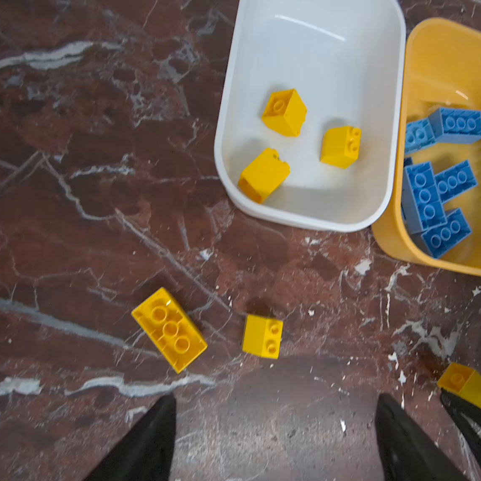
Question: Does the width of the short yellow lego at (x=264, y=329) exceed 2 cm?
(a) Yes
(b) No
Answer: (a) Yes

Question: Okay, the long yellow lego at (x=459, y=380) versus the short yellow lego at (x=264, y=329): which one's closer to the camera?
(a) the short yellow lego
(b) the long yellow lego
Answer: (a) the short yellow lego

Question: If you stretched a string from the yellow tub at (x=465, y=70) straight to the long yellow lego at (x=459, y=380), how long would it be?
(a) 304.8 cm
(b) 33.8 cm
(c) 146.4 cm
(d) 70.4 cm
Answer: (b) 33.8 cm

